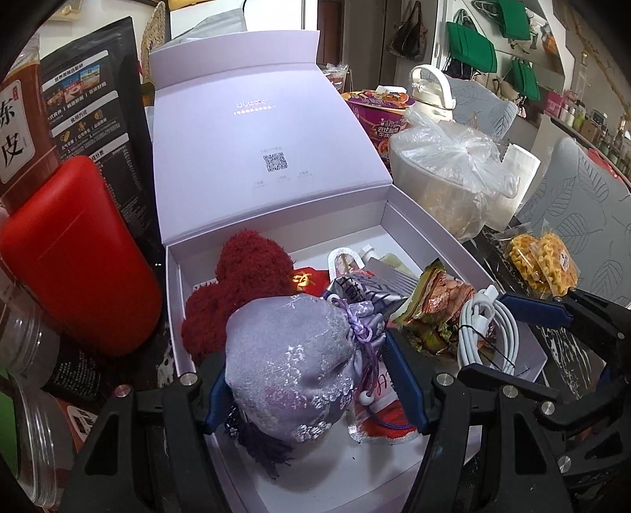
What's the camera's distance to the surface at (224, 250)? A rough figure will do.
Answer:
Around 17 cm.
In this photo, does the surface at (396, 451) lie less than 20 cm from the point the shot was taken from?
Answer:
Yes.
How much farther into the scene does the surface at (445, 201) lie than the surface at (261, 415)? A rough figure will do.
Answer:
Around 15 cm.
